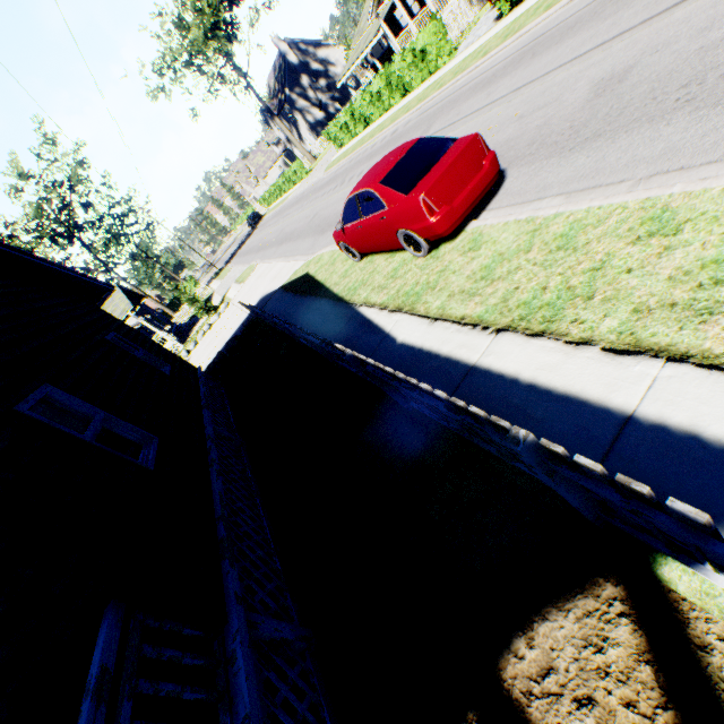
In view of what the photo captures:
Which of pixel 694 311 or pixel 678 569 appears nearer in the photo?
pixel 678 569

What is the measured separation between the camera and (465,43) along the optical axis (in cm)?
1819

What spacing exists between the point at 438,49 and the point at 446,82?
3986 millimetres

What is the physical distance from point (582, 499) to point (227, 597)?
10.6 ft

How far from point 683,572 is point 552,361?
6.36ft

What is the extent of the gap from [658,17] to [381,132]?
15769 millimetres

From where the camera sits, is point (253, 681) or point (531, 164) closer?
point (253, 681)

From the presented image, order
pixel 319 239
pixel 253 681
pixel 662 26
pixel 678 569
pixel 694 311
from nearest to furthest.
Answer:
pixel 678 569
pixel 253 681
pixel 694 311
pixel 662 26
pixel 319 239

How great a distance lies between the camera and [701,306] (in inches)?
115

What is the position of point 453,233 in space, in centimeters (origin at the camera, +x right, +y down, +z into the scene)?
(171, -241, 679)

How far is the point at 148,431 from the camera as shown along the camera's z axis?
5582 mm

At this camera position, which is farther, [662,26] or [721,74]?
[662,26]

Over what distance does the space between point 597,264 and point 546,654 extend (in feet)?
11.9

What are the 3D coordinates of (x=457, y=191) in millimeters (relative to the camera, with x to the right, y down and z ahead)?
(1600, -2849, 6059)

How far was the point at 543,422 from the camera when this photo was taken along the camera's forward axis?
3.32 m

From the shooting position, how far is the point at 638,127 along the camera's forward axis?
4953 mm

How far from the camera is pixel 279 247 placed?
22.7 m

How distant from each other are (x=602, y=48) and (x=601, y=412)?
26.9 feet

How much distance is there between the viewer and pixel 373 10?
29.4 meters

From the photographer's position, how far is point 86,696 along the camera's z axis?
218cm

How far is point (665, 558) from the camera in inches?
88.2

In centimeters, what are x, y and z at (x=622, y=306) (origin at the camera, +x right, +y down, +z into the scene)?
(247, -53, 343)

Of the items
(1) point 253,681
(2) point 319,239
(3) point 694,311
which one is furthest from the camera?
(2) point 319,239
